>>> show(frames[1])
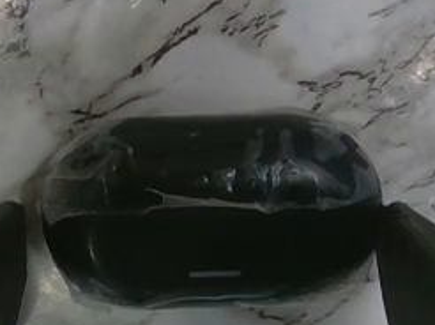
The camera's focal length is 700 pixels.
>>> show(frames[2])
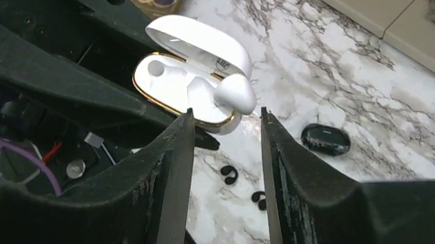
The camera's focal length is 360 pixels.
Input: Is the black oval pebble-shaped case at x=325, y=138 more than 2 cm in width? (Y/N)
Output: Y
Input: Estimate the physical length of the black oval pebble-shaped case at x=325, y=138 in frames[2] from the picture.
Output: That's around 6.6 cm.
